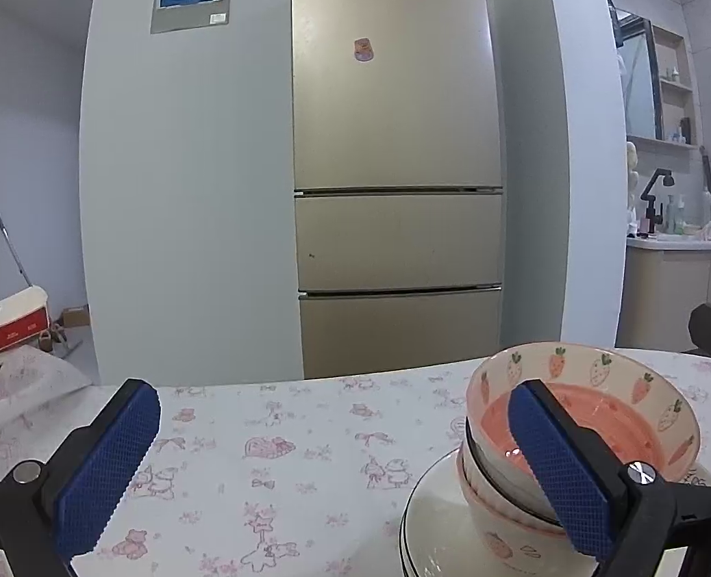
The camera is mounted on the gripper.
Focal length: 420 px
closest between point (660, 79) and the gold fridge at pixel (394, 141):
The gold fridge at pixel (394, 141).
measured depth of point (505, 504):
14.3 centimeters.
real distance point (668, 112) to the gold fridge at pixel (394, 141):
154.8 centimeters.
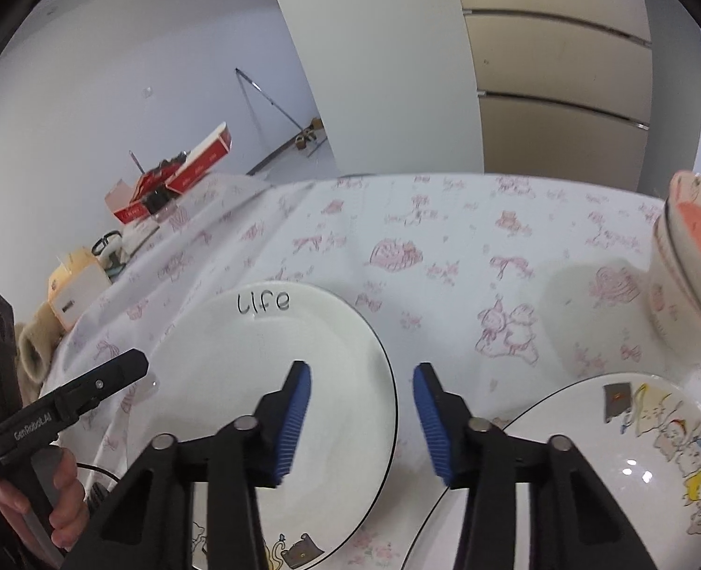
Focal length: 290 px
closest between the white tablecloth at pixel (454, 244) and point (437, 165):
The white tablecloth at pixel (454, 244).
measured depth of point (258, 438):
7.1 centimeters.
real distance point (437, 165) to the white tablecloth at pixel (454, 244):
136.5 centimeters.
